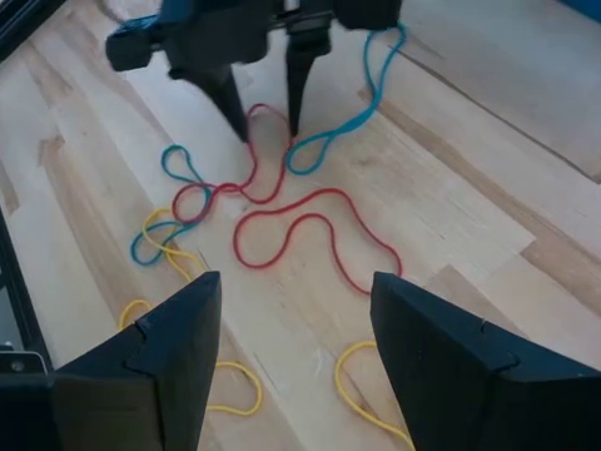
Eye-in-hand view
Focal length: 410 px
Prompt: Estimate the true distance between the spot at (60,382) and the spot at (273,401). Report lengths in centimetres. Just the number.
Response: 23.6

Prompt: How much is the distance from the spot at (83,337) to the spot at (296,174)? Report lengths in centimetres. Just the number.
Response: 21.0

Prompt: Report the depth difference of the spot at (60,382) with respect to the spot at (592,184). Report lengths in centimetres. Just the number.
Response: -20.7

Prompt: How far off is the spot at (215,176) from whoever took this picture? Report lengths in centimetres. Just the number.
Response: 32.2

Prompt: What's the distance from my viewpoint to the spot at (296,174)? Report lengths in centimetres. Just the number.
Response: 30.0

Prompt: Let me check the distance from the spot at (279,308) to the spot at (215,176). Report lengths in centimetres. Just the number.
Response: 12.1

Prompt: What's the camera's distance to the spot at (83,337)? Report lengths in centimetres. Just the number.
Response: 30.7

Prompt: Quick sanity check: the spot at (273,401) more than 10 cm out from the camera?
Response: Yes

